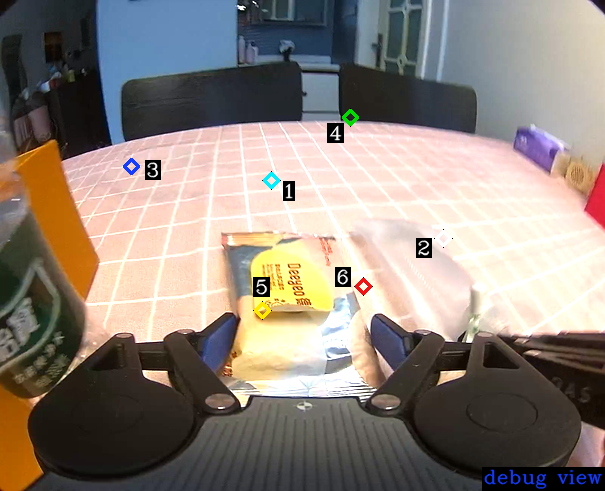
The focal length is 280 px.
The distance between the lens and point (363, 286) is 7.9 in.
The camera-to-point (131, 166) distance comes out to 14.3 in.
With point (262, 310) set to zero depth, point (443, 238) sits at 4.0 in.
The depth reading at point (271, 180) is 12.7 in.
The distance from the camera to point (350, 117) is 24.5 in.
